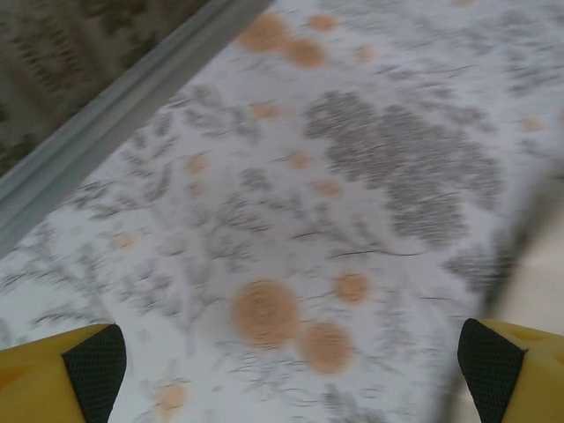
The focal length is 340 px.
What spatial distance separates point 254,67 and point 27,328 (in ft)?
0.74

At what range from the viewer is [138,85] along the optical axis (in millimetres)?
252

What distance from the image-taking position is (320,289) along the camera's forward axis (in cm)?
21.2

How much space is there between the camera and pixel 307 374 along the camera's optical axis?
0.637 ft

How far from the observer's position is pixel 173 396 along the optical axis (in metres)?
0.18

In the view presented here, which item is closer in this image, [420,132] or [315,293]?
[315,293]

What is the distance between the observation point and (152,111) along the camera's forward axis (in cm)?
24.4

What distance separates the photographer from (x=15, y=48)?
21.8 centimetres

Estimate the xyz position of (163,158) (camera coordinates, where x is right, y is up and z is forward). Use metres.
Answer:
(-0.082, 0.036, 0.232)

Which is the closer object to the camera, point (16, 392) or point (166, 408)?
point (16, 392)

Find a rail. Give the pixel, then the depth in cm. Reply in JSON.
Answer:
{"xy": [115, 115], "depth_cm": 24.0}

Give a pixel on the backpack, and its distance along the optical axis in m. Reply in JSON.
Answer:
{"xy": [548, 282], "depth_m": 0.211}

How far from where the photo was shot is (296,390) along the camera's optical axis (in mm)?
191

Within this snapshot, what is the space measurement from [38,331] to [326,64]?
265 millimetres

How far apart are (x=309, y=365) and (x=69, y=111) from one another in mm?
270

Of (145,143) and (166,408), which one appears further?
(145,143)

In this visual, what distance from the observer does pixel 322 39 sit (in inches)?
11.21

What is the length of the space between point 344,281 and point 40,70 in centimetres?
25.5

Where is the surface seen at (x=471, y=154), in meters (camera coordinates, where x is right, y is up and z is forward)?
(0.141, 0.044, 0.259)
